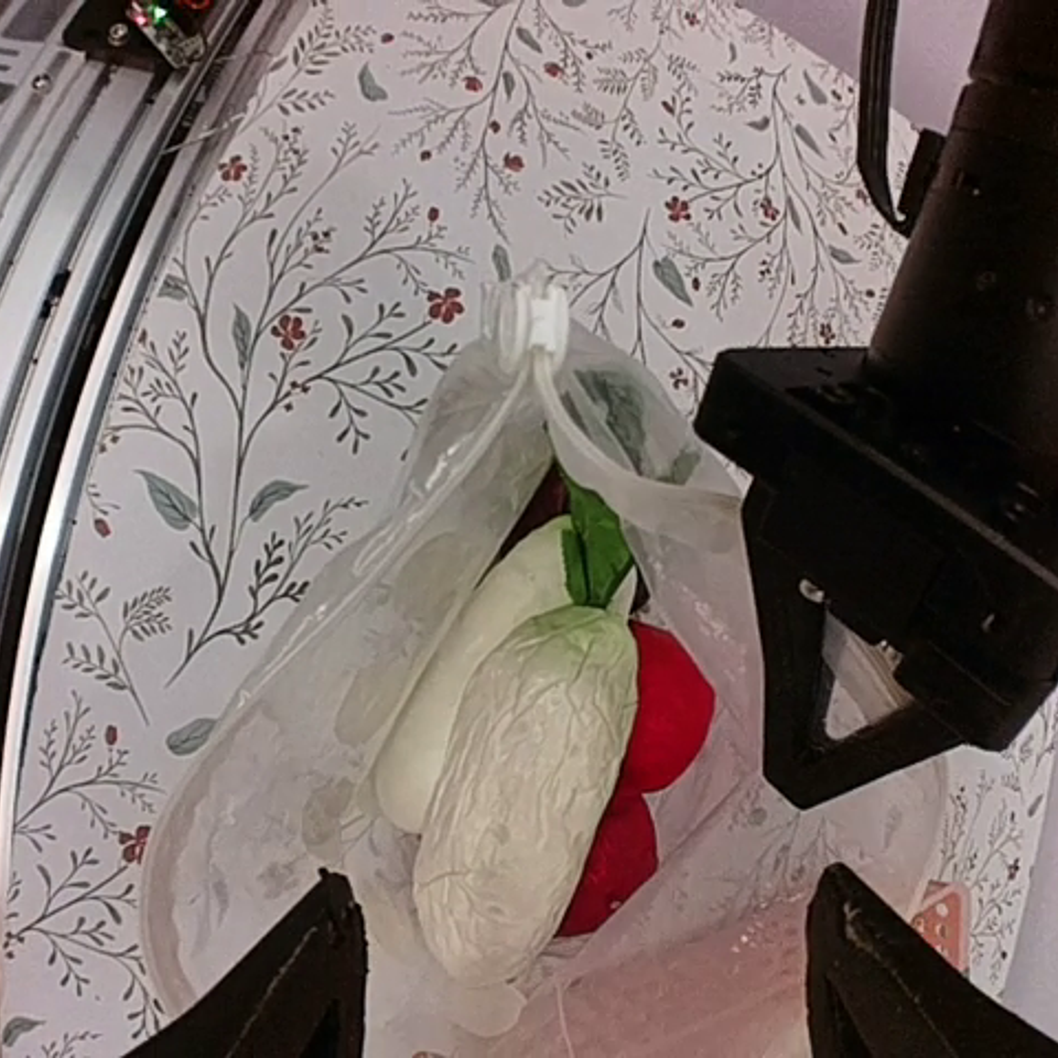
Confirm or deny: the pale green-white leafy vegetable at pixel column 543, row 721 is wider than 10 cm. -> no
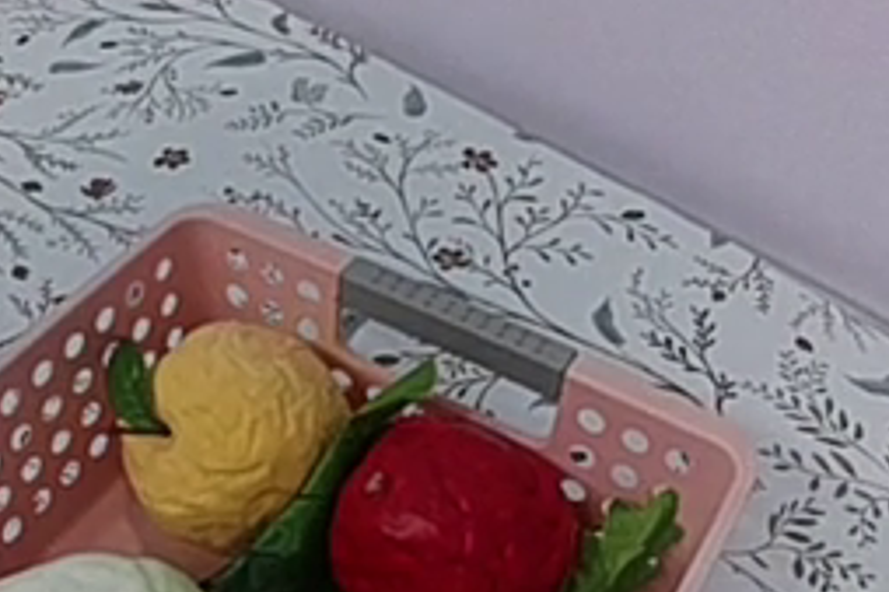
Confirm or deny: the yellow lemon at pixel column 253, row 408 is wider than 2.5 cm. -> yes
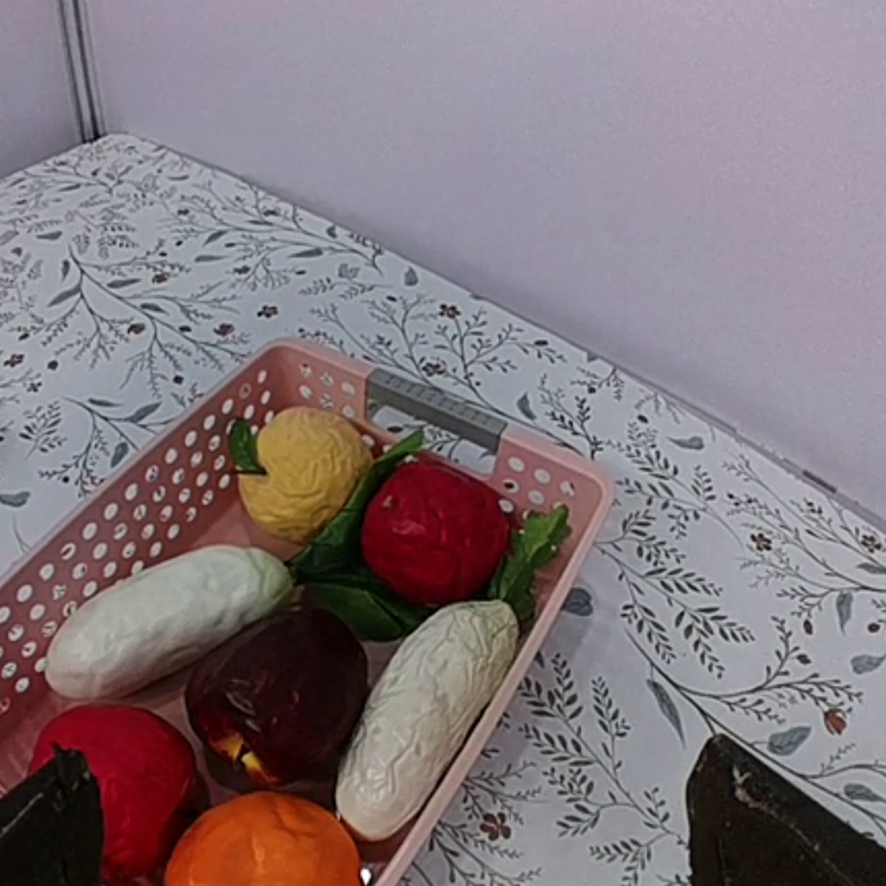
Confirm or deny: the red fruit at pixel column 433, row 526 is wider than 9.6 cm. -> no
